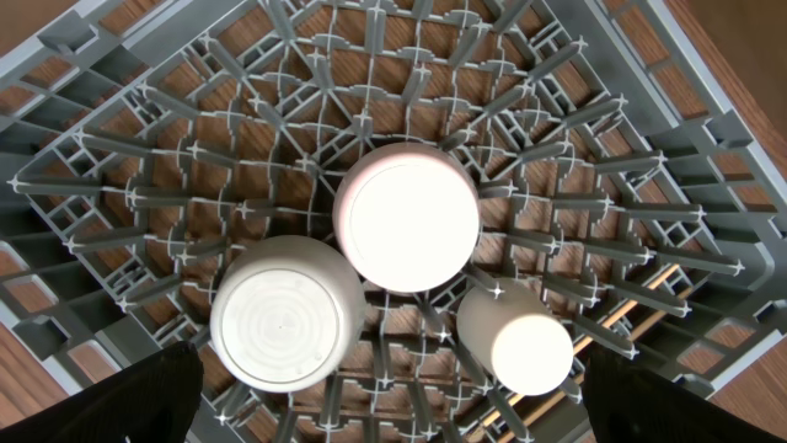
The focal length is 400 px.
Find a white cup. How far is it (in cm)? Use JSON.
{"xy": [517, 335], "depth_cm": 27.2}
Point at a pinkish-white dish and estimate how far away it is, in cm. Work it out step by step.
Pixel: (406, 218)
Edges: (406, 143), (406, 292)
Size in the image = 292 - 143 = 149 px
True size ≈ 10.6 cm
Distance = focal length * true size / size in the image = 400 * 10.6 / 149 = 28.5 cm
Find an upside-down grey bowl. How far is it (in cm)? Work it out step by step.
Pixel: (287, 313)
Edges: (251, 387), (323, 244)
Size in the image = sqrt((323 - 251)^2 + (387 - 244)^2) = 160 px
True size ≈ 11.4 cm
Distance = focal length * true size / size in the image = 400 * 11.4 / 160 = 28.5 cm
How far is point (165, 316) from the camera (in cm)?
35.7
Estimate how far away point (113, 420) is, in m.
0.066
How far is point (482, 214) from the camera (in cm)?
37.8
